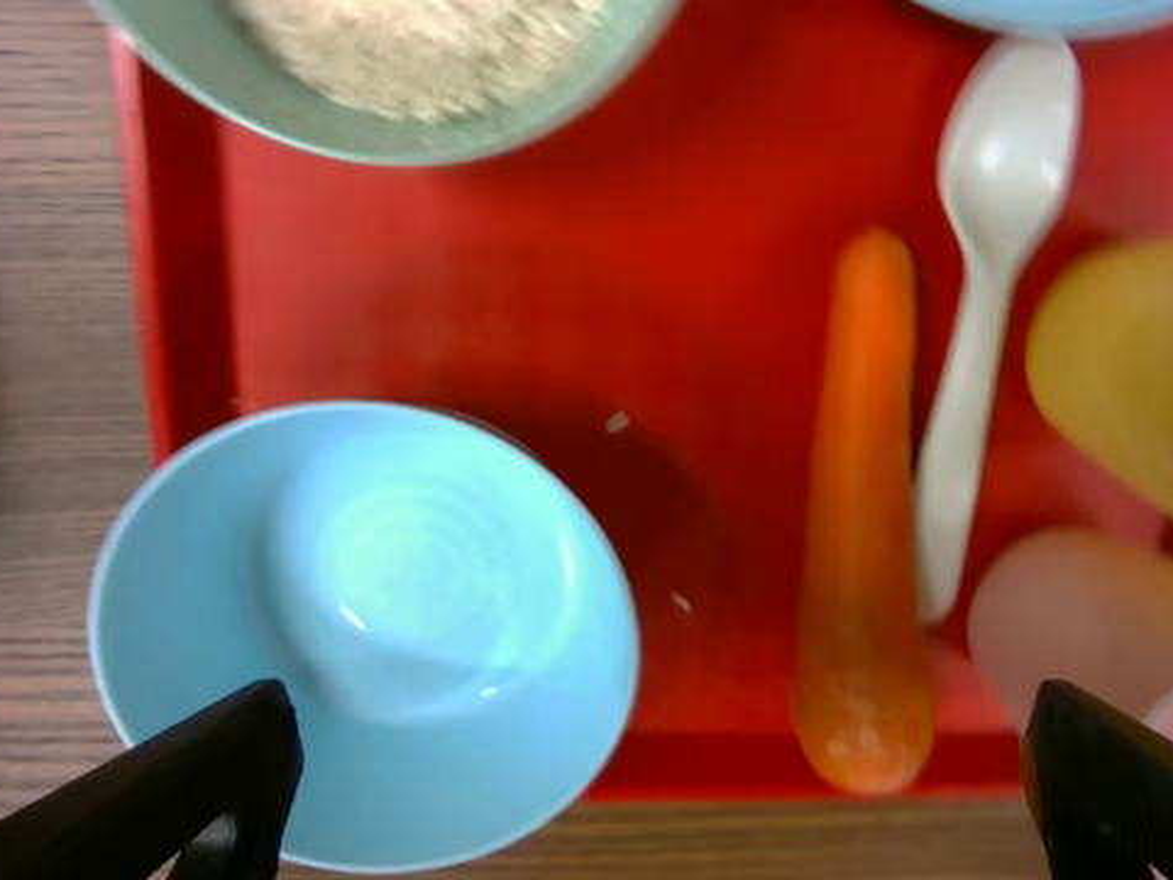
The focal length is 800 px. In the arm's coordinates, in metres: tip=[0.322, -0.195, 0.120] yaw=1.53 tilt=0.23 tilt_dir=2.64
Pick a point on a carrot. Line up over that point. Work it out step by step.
Carrot: at (866, 707)
Spot straight below the gripper: (617, 449)
Offset right in the picture: about 0.063 m
Offset up in the picture: about -0.061 m
Picture right, in the arm's axes = (cos(yaw), sin(yaw)) = (cos(1.53), sin(1.53)) = (0.041, 0.999)
Picture up, in the arm's axes = (-sin(yaw), cos(yaw)) = (-0.999, 0.041)
Move = offset right * picture right + offset up * picture up = 0.063 * (0.041, 0.999) + (-0.061) * (-0.999, 0.041) = (0.064, 0.060) m
New position = tip + move = (0.322, -0.195) + (0.064, 0.060) = (0.386, -0.135) m
Length of the move = sqrt(0.064^2 + 0.060^2) = 0.088 m
Lined up before moving (within 0.02 m)? 0.088 >= 0.02, so no
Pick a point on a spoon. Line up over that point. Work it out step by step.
Spoon: at (1012, 138)
Spot straight below the gripper: (617, 449)
Offset right in the picture: about 0.097 m
Offset up in the picture: about 0.081 m
Picture right, in the arm's axes = (cos(yaw), sin(yaw)) = (cos(1.53), sin(1.53)) = (0.041, 0.999)
Picture up, in the arm's axes = (-sin(yaw), cos(yaw)) = (-0.999, 0.041)
Move = offset right * picture right + offset up * picture up = 0.097 * (0.041, 0.999) + 0.081 * (-0.999, 0.041) = (-0.077, 0.100) m
New position = tip + move = (0.322, -0.195) + (-0.077, 0.100) = (0.245, -0.095) m
Length of the move = sqrt((-0.077)^2 + 0.100^2) = 0.126 m
Lined up before moving (within 0.02 m)? 0.126 >= 0.02, so no
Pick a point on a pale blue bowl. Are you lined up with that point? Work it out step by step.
Pale blue bowl: at (355, 553)
Spot straight below the gripper: (617, 449)
Offset right in the picture: about -0.072 m
Offset up in the picture: about -0.028 m
Picture right, in the arm's axes = (cos(yaw), sin(yaw)) = (cos(1.53), sin(1.53)) = (0.041, 0.999)
Picture up, in the arm's axes = (-sin(yaw), cos(yaw)) = (-0.999, 0.041)
Move = offset right * picture right + offset up * picture up = -0.072 * (0.041, 0.999) + (-0.028) * (-0.999, 0.041) = (0.025, -0.073) m
New position = tip + move = (0.322, -0.195) + (0.025, -0.073) = (0.347, -0.268) m
Length of the move = sqrt(0.025^2 + (-0.073)^2) = 0.077 m
Lined up (within 0.02 m)? 0.077 >= 0.02, so no
